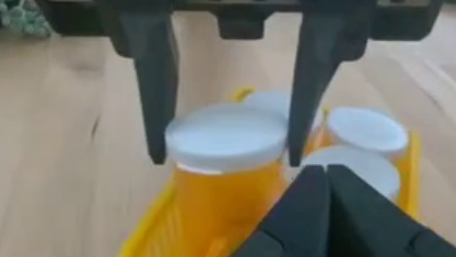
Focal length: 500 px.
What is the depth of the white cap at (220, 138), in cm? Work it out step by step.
Actual span ~ 4.6 cm
Edge pixels: (168, 143), (286, 133)
Span in pixels = sqrt((286 - 168)**2 + (143 - 133)**2) = 118 px
Depth = focal length * actual span / span in pixels = 500 * 4.6 / 118 = 19.5 cm
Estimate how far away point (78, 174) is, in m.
0.305
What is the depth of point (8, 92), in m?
0.369
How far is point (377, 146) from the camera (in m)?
0.249
